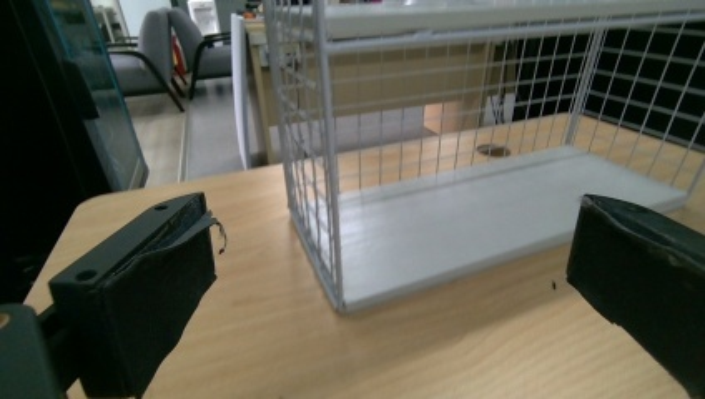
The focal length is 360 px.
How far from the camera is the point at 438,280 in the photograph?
0.306m

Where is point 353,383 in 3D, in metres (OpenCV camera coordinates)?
(0.000, 0.118, 0.231)

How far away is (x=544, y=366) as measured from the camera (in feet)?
0.779

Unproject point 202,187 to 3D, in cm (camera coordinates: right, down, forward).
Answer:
(-19.5, -1.7, 46.6)

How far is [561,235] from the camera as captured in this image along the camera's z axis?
13.63 inches

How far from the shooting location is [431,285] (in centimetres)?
30.5

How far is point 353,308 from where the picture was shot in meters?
0.280

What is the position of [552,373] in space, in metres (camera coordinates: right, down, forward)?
(0.130, 0.113, 0.233)

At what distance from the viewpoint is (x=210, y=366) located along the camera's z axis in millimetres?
244

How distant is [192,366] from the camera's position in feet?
0.802

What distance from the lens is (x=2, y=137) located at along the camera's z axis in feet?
3.290

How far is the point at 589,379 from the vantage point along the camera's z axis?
22.9 centimetres
